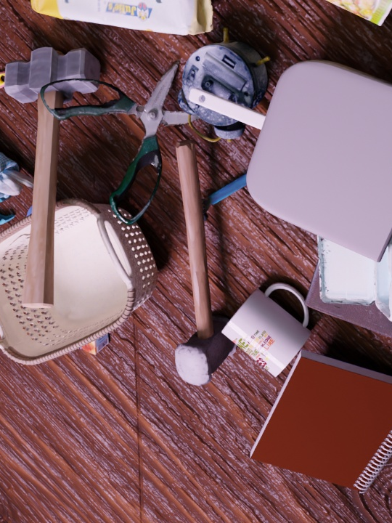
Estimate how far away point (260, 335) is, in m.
0.82
